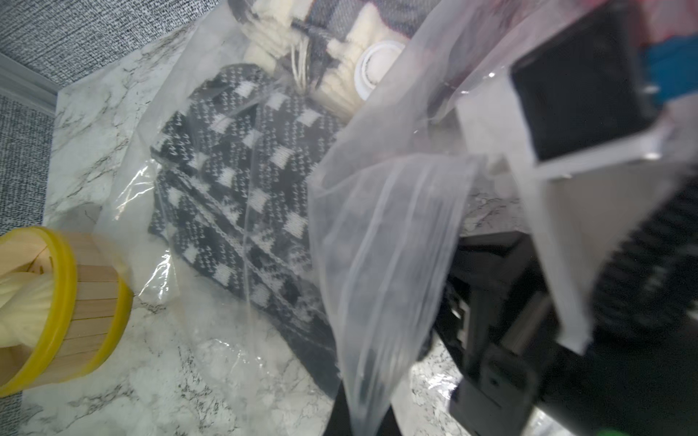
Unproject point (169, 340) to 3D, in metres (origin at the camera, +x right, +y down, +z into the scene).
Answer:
(-0.199, 0.123, 0.264)

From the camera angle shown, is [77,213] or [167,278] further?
[77,213]

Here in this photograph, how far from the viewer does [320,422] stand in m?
0.211

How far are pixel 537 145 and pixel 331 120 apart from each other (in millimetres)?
148

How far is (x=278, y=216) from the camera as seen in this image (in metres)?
0.188

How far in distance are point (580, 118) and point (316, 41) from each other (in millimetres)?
210

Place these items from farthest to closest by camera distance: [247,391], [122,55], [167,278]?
[122,55], [167,278], [247,391]

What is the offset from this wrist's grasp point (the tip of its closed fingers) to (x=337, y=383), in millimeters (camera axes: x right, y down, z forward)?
(-12, 68, 92)

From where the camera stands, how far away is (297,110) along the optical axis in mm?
197

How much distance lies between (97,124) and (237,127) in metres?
0.347

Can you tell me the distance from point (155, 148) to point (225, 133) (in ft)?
0.253

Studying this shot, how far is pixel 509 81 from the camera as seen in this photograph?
78 mm

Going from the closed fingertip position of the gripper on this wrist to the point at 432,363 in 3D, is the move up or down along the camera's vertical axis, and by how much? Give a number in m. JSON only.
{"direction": "down", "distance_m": 0.060}

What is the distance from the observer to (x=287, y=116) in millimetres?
197

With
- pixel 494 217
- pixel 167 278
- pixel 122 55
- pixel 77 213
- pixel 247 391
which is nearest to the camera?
pixel 494 217

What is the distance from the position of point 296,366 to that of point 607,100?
0.253 meters

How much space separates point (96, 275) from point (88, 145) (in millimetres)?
230

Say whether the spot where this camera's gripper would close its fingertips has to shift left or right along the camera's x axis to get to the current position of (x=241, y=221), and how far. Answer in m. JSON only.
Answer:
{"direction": "left", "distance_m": 0.091}

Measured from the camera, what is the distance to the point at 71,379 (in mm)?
264

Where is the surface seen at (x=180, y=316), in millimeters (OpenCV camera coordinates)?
(-189, 99, 267)

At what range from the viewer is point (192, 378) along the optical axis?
0.819 ft

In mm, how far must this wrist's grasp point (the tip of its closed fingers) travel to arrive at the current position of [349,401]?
28

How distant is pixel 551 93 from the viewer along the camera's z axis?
7.0 cm

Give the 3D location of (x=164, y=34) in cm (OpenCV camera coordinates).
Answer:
(-30.3, -27.8, 39.0)

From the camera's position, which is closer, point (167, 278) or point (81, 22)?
point (167, 278)

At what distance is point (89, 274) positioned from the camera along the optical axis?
25.8cm
